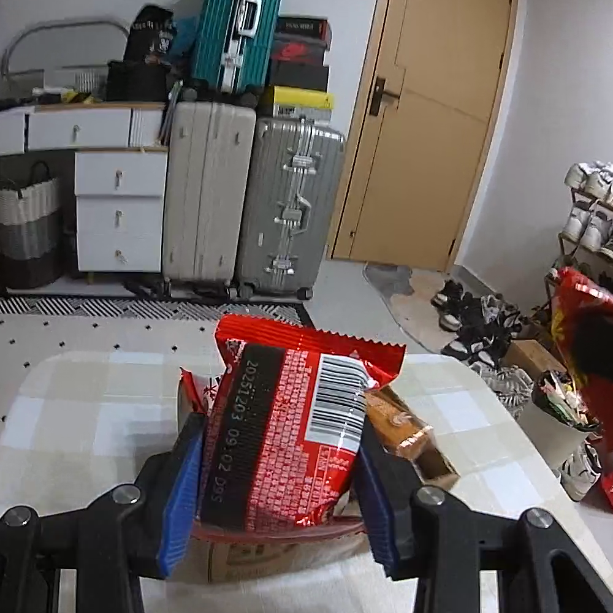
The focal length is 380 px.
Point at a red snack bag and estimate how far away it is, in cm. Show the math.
Position in the image: (288, 412)
Endpoints: (209, 417), (357, 447)
Span in the image = sqrt((357 - 209)^2 + (447 - 417)^2) = 151 px
Physical span: about 4.5 cm
Distance = focal length * physical span / span in the image = 380 * 4.5 / 151 = 11.3 cm
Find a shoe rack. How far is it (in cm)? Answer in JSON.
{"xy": [567, 246], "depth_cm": 187.0}
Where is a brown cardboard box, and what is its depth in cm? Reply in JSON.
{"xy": [526, 354], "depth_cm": 169.2}
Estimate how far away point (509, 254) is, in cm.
273.4
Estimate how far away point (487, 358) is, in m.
1.92
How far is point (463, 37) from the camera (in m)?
2.10
